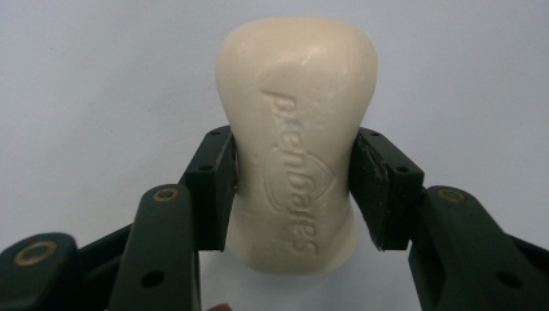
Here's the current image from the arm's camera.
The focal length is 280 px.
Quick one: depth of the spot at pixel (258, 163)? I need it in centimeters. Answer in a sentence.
From the lens, the spot at pixel (258, 163) is about 9.5 cm away.

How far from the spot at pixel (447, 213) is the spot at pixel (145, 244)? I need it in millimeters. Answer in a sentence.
In the real scene, the spot at pixel (145, 244) and the spot at pixel (447, 213) are separated by 69 mm, point to point.

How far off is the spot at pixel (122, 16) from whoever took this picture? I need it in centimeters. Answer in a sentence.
The camera sees the spot at pixel (122, 16) at a depth of 13.8 cm.

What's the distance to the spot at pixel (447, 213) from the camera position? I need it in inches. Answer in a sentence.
The spot at pixel (447, 213) has a depth from the camera of 2.6 in.

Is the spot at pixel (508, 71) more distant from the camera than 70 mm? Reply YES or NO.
YES

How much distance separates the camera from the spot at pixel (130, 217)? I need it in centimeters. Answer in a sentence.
Measured from the camera, the spot at pixel (130, 217) is 12.9 cm away.

